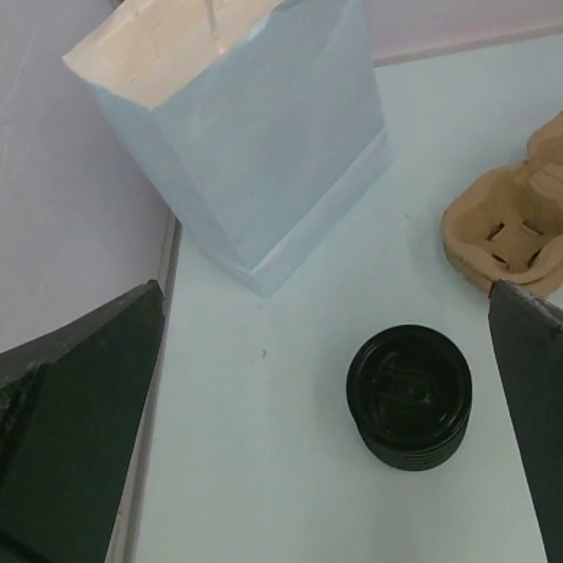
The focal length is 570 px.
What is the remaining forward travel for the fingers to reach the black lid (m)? Approximately 0.093 m.
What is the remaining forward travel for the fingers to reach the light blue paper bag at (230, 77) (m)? Approximately 0.240 m.
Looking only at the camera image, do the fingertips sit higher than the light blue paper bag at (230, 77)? No.
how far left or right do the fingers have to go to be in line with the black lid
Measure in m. Maybe 0.061 m to the right.
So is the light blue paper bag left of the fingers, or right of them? I'm going with left.
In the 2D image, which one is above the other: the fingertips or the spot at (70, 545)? The fingertips appear above the spot at (70, 545) in the 2D image.
